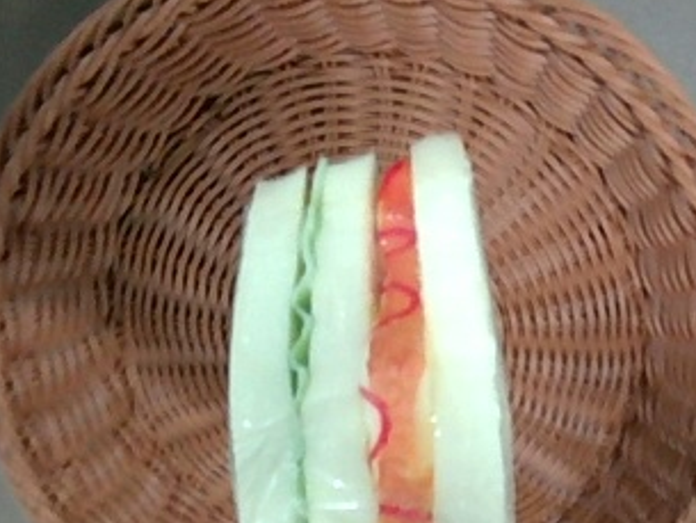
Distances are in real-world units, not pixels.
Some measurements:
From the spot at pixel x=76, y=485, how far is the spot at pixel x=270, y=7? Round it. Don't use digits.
Twenty centimetres.
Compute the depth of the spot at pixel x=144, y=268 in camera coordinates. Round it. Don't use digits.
Thirty-seven centimetres.
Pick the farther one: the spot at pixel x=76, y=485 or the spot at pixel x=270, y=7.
The spot at pixel x=76, y=485.
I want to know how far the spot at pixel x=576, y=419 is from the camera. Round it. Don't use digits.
Thirty-five centimetres.
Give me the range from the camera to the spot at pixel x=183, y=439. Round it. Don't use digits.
Thirty-nine centimetres.
